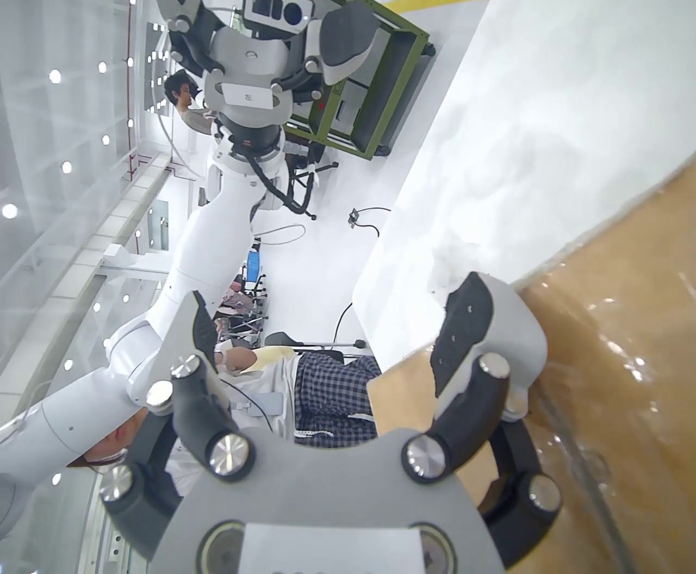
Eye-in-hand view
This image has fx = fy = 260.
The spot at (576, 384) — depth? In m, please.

Approx. 0.076 m.

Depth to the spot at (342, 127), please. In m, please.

Approx. 1.491 m.

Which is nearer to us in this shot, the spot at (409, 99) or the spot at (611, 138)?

The spot at (611, 138).

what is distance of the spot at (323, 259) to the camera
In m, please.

Approx. 2.206 m.

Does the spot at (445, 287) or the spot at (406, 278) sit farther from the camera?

The spot at (406, 278).

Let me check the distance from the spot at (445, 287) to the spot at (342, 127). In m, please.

Approx. 1.472 m.

